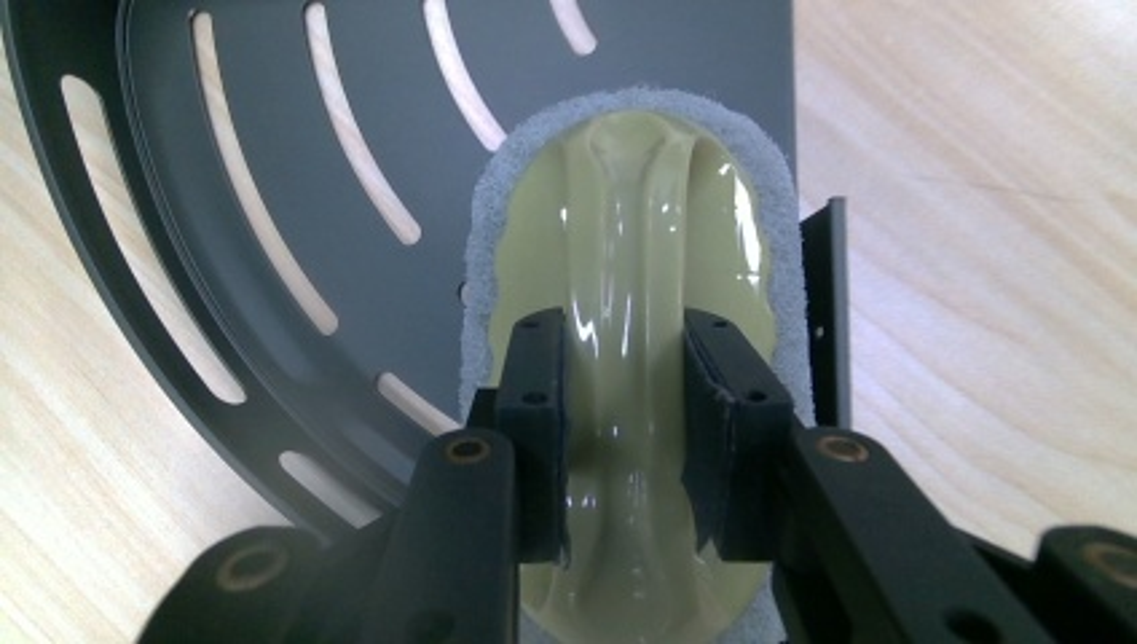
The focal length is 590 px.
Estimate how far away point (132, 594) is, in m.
0.202
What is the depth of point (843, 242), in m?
0.134
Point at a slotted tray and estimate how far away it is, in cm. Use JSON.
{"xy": [703, 46], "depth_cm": 17.6}
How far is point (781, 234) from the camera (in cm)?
13.6
